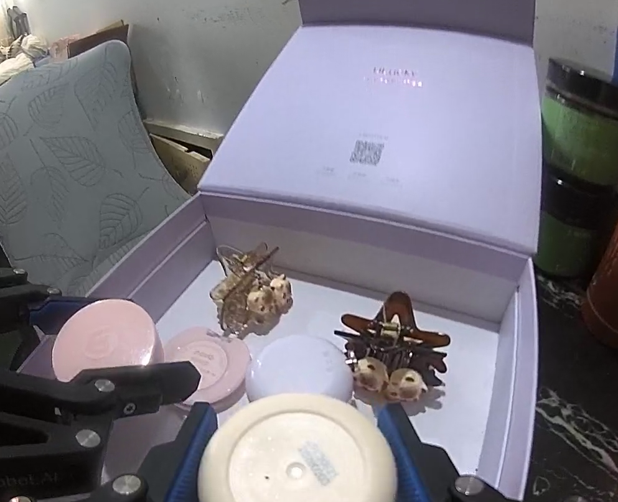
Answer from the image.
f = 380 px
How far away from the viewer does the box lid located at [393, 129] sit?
Somewhere near 24.3 cm.
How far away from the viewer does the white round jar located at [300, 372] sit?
Somewhere near 16.2 cm.
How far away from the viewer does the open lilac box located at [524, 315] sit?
Somewhere near 16.9 cm.
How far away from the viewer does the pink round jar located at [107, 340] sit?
Somewhere near 14.1 cm.
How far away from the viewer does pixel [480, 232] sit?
Somewhere near 19.7 cm.
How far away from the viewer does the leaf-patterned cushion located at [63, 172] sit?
Somewhere near 64.4 cm.
